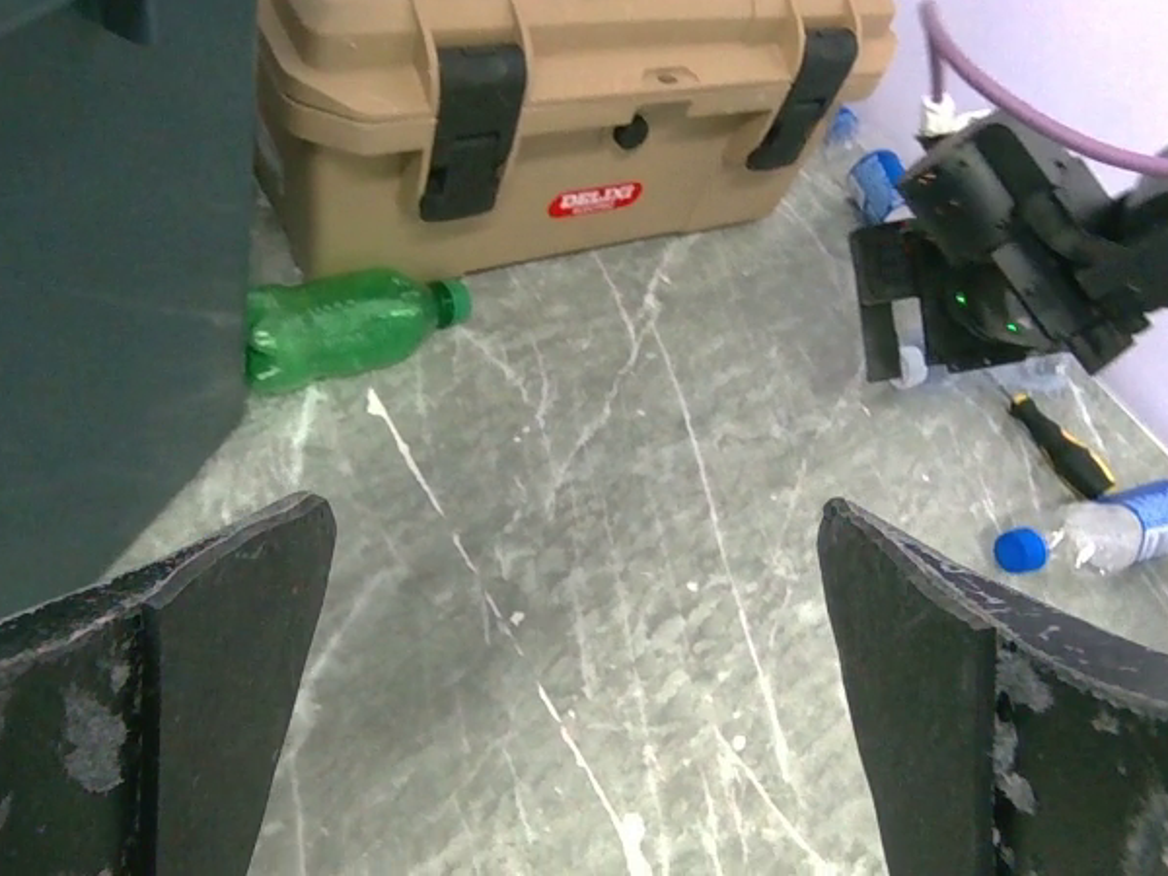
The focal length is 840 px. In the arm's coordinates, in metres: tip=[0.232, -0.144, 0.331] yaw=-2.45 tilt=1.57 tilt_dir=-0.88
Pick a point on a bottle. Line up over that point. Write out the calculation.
Bottle: at (343, 326)
Going straight down, the gripper lands at: (401, 865)
Gap right in the picture ≈ -0.084 m
Gap up in the picture ≈ 0.275 m
Picture right, in the arm's axes = (cos(yaw), sin(yaw)) = (cos(-2.45), sin(-2.45)) = (-0.770, -0.638)
Picture up, in the arm's axes = (-sin(yaw), cos(yaw)) = (0.638, -0.770)
Move = gap right · picture right + gap up · picture up = -0.084 · (-0.770, -0.638) + 0.275 · (0.638, -0.770) = (0.240, -0.158) m
Target = tip + move = (0.232, -0.144) + (0.240, -0.158) = (0.472, -0.302) m
Distance to move = √(0.240² + (-0.158)²) = 0.287 m
Already lined up (within 0.02 m)? 0.287 ≥ 0.02, so no
